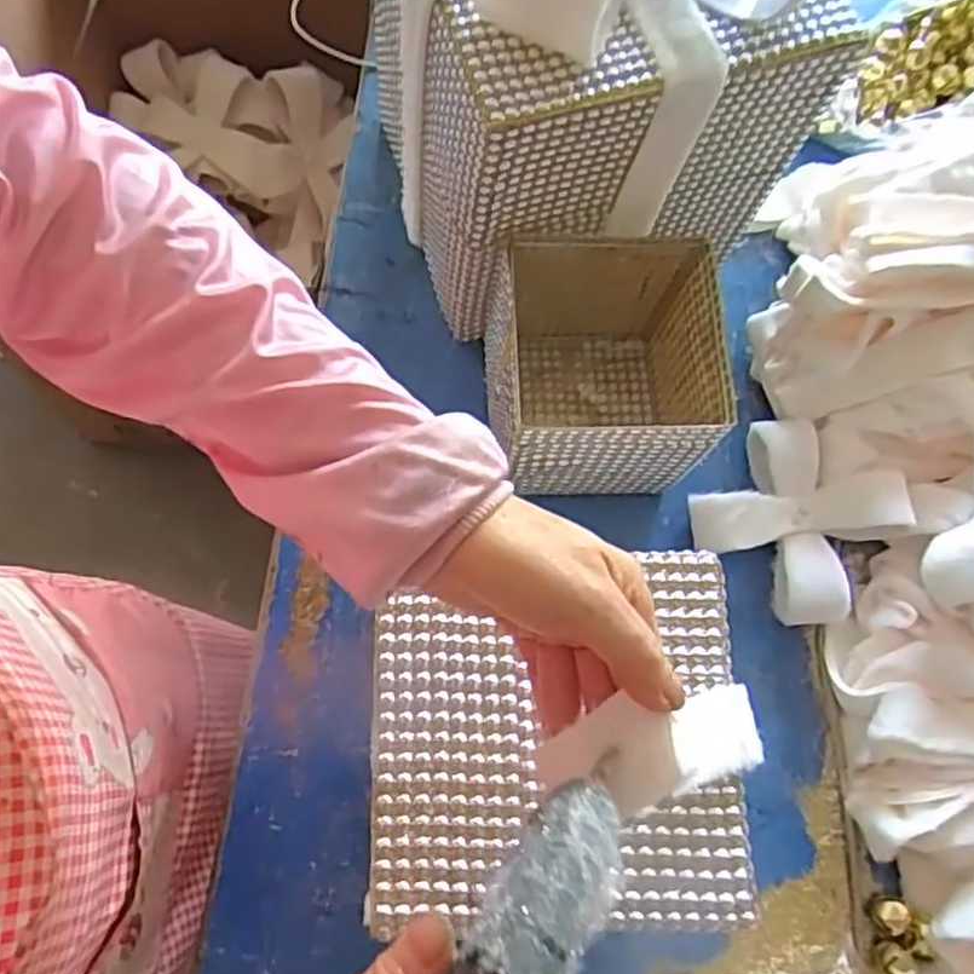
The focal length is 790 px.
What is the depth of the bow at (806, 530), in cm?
68.1
